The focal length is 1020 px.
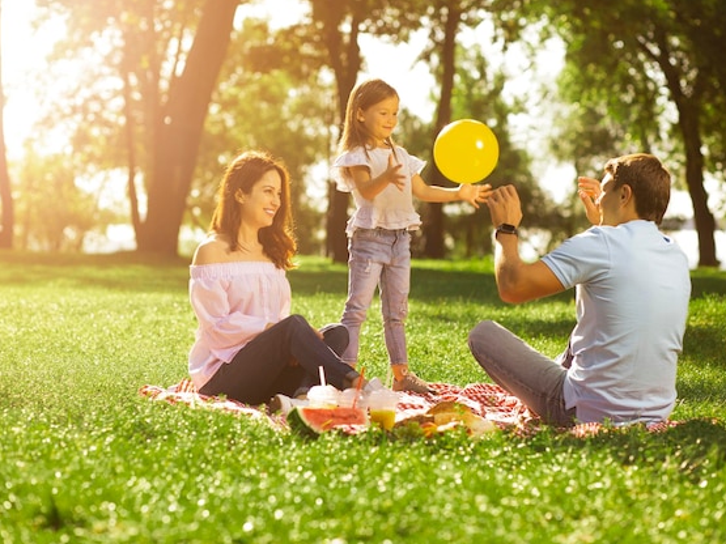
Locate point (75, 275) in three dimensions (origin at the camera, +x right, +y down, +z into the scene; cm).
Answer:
(-555, 6, 1970)

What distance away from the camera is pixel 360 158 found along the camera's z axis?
7.45 m

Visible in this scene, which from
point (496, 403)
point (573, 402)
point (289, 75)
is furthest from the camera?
point (289, 75)

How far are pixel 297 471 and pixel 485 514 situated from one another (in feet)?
3.04

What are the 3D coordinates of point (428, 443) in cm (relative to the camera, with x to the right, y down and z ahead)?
(31, 83, 491)

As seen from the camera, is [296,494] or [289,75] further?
[289,75]

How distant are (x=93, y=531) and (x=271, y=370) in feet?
8.84

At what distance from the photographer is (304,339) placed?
6034 mm

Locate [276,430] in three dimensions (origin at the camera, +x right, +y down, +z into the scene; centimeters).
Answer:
(-43, 79, 508)

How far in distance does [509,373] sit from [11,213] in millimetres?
26593

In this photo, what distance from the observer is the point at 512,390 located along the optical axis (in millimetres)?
5880

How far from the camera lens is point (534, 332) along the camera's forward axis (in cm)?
1070

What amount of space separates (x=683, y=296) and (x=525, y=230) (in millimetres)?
48304

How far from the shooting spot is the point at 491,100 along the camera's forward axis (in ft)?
150

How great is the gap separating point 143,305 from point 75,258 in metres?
12.7

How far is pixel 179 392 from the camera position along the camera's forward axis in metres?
6.42

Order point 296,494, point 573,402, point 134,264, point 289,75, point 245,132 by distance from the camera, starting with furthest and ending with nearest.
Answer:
point 245,132, point 289,75, point 134,264, point 573,402, point 296,494

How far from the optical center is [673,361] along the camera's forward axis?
536cm

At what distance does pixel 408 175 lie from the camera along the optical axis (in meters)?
7.63

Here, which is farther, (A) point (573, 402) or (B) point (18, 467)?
(A) point (573, 402)

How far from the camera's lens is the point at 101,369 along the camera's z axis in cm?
745

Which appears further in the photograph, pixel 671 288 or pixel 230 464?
pixel 671 288

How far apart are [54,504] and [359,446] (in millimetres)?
1495
